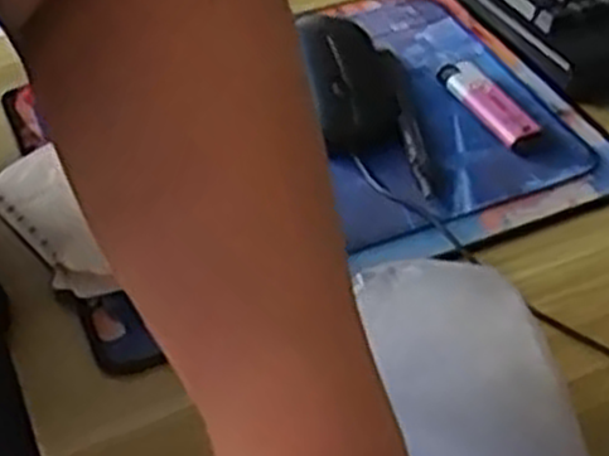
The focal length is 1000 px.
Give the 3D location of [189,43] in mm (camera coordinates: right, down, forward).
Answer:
(-30, -49, 279)

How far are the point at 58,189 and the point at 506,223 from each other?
0.747 ft

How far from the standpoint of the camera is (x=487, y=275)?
0.385 m

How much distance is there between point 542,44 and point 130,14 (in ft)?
1.118

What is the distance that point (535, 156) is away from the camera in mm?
509

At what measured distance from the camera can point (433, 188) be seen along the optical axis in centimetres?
49.8

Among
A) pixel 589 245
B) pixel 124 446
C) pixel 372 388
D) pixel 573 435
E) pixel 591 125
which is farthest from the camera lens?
pixel 591 125

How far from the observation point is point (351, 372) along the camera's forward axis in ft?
0.817

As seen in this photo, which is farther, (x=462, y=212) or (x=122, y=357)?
(x=462, y=212)

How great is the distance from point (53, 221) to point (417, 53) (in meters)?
0.236

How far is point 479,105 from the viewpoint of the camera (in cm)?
54.3

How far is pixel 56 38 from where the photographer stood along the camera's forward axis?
29.4cm

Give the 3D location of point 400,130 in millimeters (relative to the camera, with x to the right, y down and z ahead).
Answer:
(50, -50, 520)

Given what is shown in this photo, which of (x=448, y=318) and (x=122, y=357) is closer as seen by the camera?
(x=448, y=318)

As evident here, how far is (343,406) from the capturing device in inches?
9.47

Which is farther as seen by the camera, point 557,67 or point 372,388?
point 557,67

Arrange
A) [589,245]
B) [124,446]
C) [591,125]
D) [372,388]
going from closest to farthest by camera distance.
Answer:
[372,388]
[124,446]
[589,245]
[591,125]

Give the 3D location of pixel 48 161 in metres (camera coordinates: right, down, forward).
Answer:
(-0.131, -0.033, 0.536)

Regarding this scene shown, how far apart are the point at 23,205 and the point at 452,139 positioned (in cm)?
22.3

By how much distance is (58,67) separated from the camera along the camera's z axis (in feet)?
0.975

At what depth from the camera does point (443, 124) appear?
54.9cm

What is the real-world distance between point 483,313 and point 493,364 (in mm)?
21

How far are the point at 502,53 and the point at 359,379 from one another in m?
0.390
